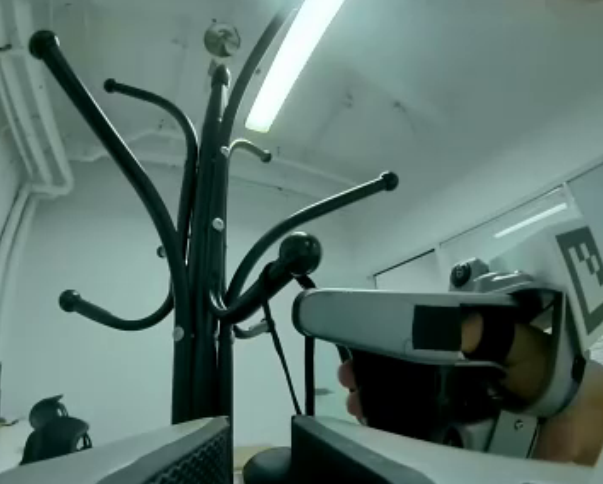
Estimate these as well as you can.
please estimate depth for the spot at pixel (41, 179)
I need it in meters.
1.6 m
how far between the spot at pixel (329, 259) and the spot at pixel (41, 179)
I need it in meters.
3.3 m
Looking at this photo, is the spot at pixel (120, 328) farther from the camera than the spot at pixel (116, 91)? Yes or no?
no
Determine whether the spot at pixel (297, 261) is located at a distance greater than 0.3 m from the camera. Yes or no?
no
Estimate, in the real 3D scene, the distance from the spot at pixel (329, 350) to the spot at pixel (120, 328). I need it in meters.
2.9 m
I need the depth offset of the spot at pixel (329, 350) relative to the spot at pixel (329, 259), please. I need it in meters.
-0.6 m
